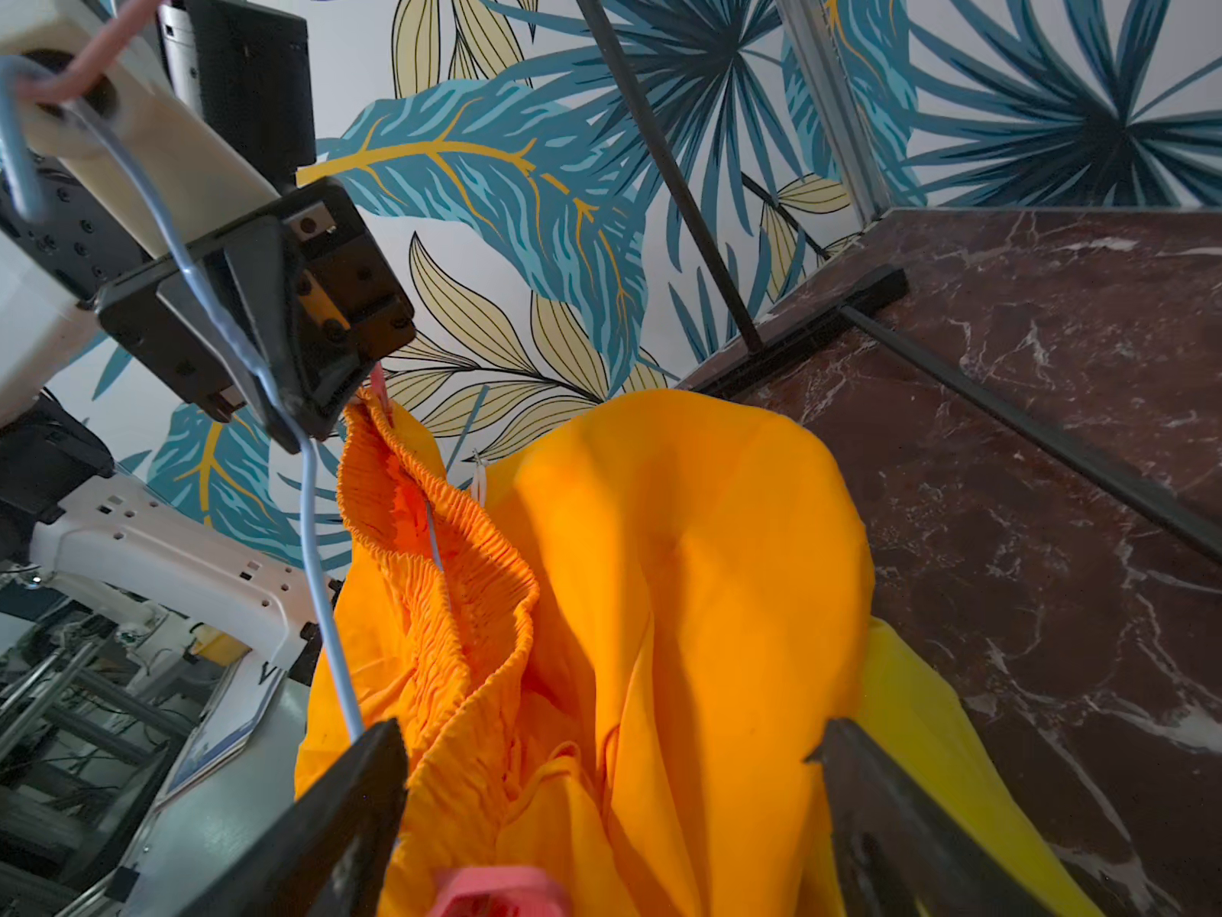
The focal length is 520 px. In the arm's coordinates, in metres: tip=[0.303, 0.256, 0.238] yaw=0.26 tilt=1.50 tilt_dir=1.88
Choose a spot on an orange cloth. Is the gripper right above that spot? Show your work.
Orange cloth: at (612, 679)
Where the gripper would land: below the image
Error right in the image ≈ -0.035 m
Error up in the image ≈ 0.063 m
Image right, in the arm's axes = (cos(yaw), sin(yaw)) = (cos(0.26), sin(0.26)) = (0.966, 0.257)
Image up, in the arm's axes = (-sin(yaw), cos(yaw)) = (-0.257, 0.966)
Move = error right * image right + error up * image up = -0.035 * (0.966, 0.257) + 0.063 * (-0.257, 0.966) = (-0.050, 0.052) m
Goal = tip + move = (0.303, 0.256) + (-0.050, 0.052) = (0.253, 0.308) m
Distance to move = sqrt((-0.050)^2 + 0.052^2) = 0.072 m
Lined up (within 0.02 m)? 0.072 >= 0.02, so no
